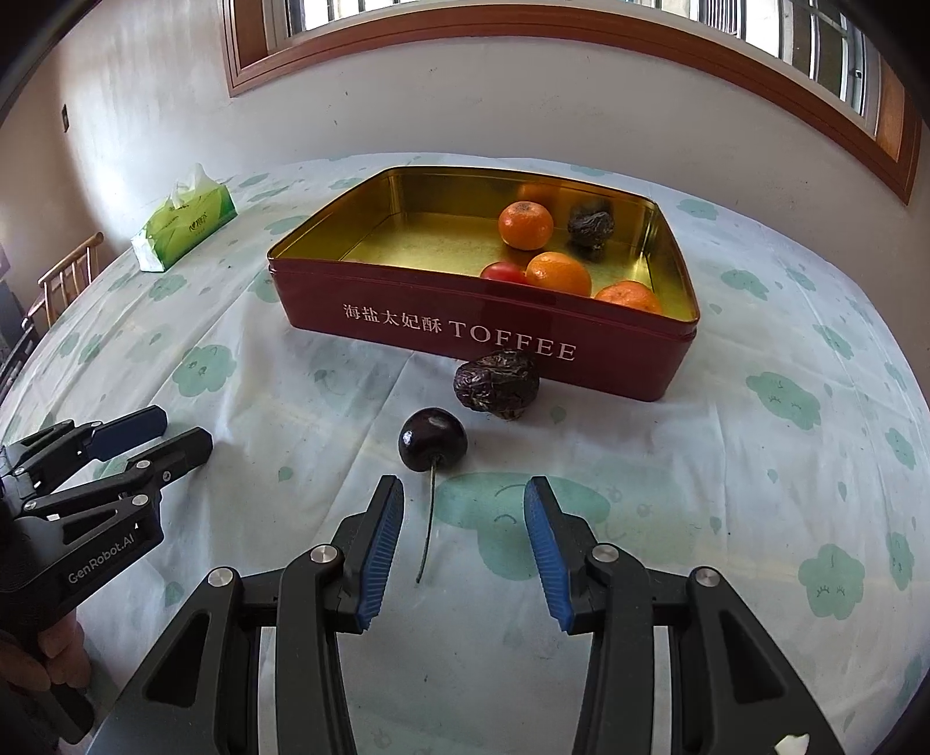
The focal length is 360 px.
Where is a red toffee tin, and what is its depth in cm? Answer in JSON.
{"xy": [407, 314], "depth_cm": 17.3}
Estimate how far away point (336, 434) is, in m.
0.159
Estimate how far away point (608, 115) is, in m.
0.419
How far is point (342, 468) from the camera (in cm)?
14.8
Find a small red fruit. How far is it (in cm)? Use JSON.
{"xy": [503, 272], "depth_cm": 19.0}
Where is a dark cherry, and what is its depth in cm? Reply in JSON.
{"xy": [432, 446], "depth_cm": 13.5}
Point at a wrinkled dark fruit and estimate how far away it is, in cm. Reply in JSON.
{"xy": [590, 224], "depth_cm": 23.9}
